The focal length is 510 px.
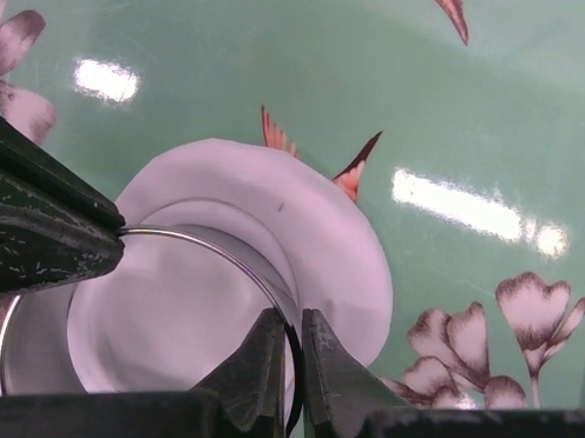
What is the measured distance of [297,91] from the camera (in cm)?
16.7

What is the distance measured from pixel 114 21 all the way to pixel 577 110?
15.1 centimetres

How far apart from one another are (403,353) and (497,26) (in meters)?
0.109

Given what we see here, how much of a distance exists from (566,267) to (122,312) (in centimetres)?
14.8

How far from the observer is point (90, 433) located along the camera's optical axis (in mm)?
32

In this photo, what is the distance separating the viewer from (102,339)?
174mm

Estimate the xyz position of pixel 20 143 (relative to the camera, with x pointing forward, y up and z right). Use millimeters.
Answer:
(105, 15, -55)

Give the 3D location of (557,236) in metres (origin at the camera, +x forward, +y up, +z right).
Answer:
(0.162, -0.006, 0.085)

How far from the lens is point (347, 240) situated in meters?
0.161

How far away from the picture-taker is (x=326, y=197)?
162 millimetres

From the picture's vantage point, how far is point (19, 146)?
0.103 metres

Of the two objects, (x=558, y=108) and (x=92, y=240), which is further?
(x=558, y=108)

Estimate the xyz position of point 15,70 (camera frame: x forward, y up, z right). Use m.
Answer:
(0.176, 0.051, -0.094)

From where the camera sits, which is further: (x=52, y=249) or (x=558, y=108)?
(x=558, y=108)

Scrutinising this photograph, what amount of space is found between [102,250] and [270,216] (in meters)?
0.057

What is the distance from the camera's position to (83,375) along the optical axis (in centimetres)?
17.4

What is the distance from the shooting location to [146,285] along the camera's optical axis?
0.171 meters

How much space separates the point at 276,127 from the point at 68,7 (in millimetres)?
80

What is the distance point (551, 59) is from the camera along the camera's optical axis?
158 mm

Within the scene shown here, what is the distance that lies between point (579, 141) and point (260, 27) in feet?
0.353
